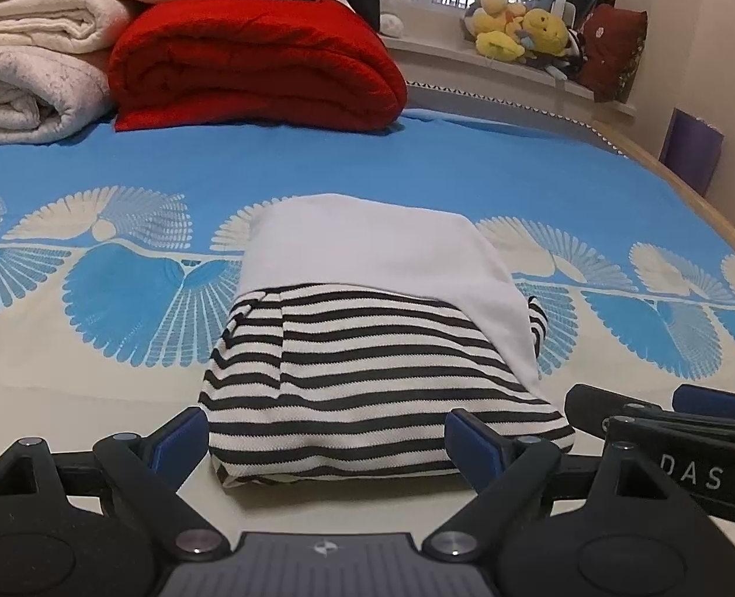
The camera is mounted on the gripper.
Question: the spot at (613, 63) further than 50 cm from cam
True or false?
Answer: true

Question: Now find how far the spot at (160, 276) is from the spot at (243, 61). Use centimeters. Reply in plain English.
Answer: Straight-line distance, the spot at (243, 61) to the spot at (160, 276): 47.0 cm.

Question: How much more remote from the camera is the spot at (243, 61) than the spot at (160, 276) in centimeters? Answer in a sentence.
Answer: Depth-wise, the spot at (243, 61) exceeds the spot at (160, 276) by 25.5 cm.

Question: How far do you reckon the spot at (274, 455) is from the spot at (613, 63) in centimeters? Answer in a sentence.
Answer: The Euclidean distance from the spot at (274, 455) to the spot at (613, 63) measures 158.4 cm.

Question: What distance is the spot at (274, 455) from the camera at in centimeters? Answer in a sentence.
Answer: The spot at (274, 455) has a depth from the camera of 23.3 cm.

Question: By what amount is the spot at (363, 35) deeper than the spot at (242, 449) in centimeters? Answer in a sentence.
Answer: The front-to-back separation from the spot at (242, 449) back to the spot at (363, 35) is 50.0 cm.

